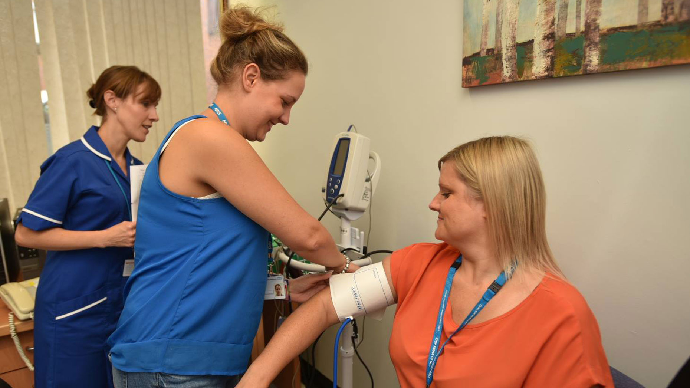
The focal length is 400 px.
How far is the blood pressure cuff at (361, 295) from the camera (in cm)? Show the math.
Endpoints: (332, 304), (390, 287)
Actual size: about 17.4 cm
Size in the image = sqrt((390 - 332)^2 + (304 - 287)^2) = 60 px
Distance from the camera = focal length * actual size / size in the image = 400 * 17.4 / 60 = 116.0 cm
